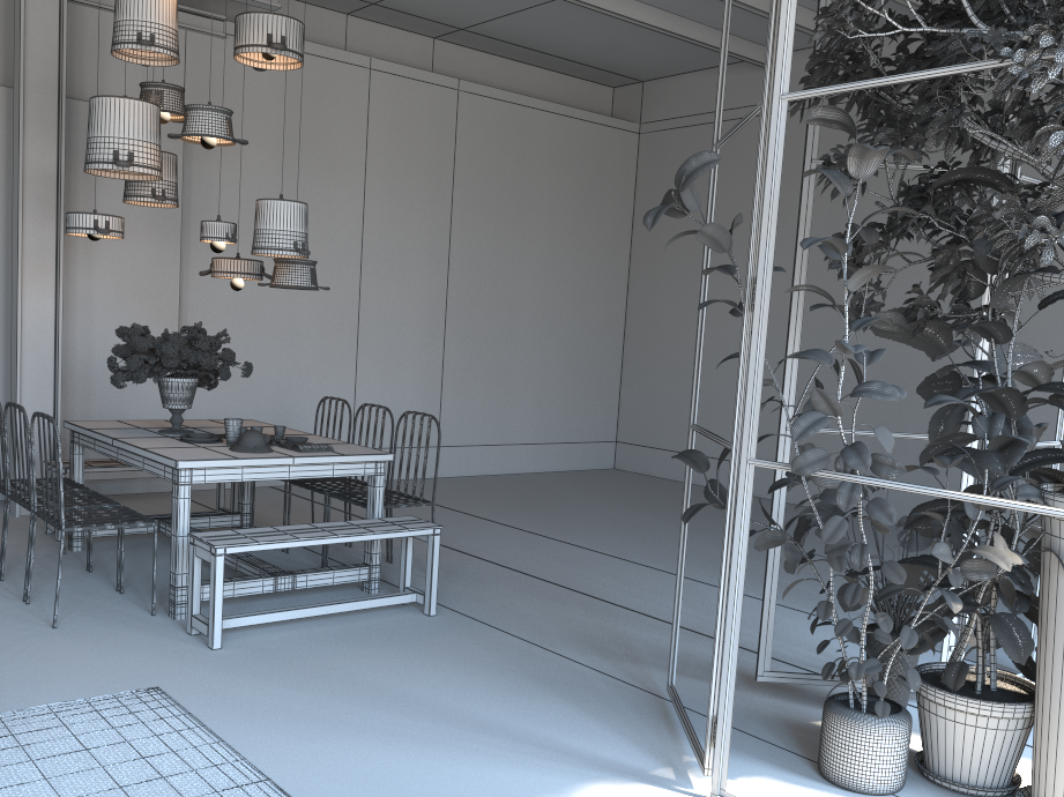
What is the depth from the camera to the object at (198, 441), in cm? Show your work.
Edges: (180, 440), (223, 441)
Actual span across the line of sight ≈ 23.9 cm
Span in pixels = sqrt((223 - 180)^2 + (441 - 440)^2) = 43 px
Focal length ≈ 1020 px
Depth = focal length * actual span / span in pixels = 1020 * 23.9 / 43 = 566.9 cm
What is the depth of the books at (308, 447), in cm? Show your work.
Edges: (275, 445), (333, 449)
Actual span across the line of sight ≈ 31.9 cm
Span in pixels = sqrt((333 - 275)^2 + (449 - 445)^2) = 58 px
Depth = focal length * actual span / span in pixels = 1020 * 31.9 / 58 = 561.0 cm
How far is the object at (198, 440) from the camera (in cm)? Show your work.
Edges: (181, 440), (220, 439)
Actual span across the line of sight ≈ 21.7 cm
Span in pixels = sqrt((220 - 181)^2 + (440 - 439)^2) = 39 px
Depth = focal length * actual span / span in pixels = 1020 * 21.7 / 39 = 567.5 cm
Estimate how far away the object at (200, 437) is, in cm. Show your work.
Edges: (180, 438), (220, 436)
Actual span across the line of sight ≈ 22.0 cm
Span in pixels = sqrt((220 - 180)^2 + (438 - 436)^2) = 40 px
Depth = focal length * actual span / span in pixels = 1020 * 22.0 / 40 = 561.0 cm
